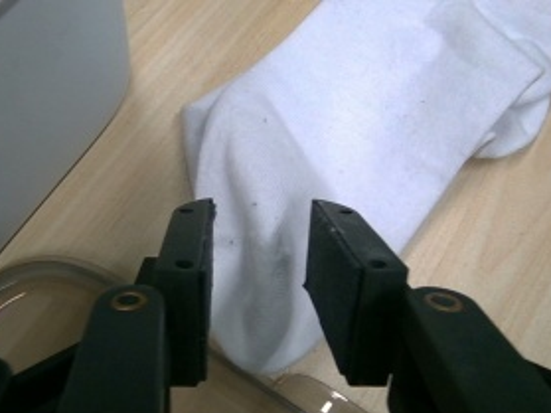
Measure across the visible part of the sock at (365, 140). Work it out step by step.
Real span ≈ 8.0 cm
Edges: (278, 48), (431, 210)
Apparent span = sqrt((431 - 278)^2 + (210 - 48)^2) = 223 px
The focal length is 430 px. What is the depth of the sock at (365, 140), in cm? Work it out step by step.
Distance = focal length * real span / apparent span = 430 * 8.0 / 223 = 15.4 cm
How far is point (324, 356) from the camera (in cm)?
14.0
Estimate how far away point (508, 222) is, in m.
0.157
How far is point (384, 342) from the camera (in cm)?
7.7
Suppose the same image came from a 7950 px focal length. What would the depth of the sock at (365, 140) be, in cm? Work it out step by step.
Distance = focal length * real span / apparent span = 7950 * 8.0 / 223 = 285.2 cm
